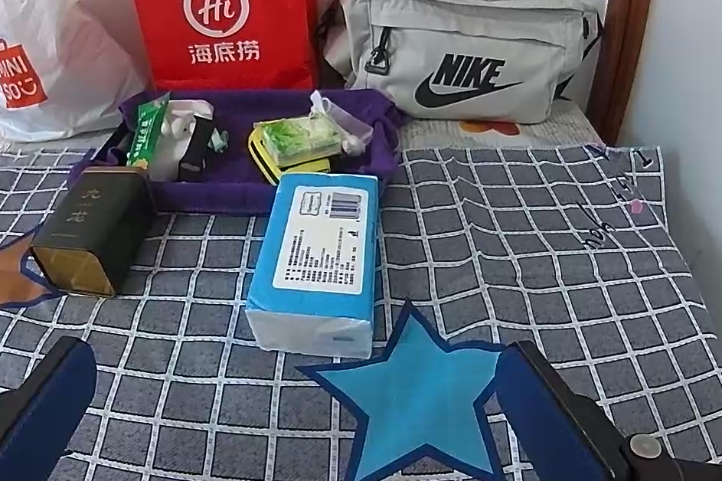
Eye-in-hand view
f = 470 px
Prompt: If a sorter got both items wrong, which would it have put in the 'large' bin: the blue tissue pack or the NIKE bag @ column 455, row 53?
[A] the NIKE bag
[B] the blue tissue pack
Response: [B] the blue tissue pack

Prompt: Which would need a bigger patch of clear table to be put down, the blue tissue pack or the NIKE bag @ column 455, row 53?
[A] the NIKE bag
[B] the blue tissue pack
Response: [A] the NIKE bag

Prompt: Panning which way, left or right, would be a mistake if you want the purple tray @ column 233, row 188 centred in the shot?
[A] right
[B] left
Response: [A] right

